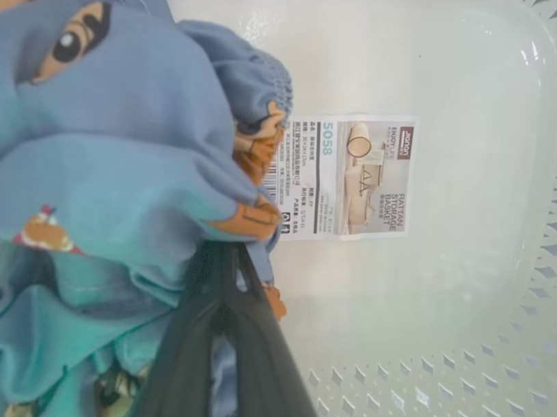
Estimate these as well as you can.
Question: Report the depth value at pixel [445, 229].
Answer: Its depth is about 6.9 in.

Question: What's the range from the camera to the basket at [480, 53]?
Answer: The depth is 6.1 in.

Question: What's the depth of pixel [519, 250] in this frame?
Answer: It's about 7.1 in away.

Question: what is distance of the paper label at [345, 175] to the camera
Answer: About 6.2 in.

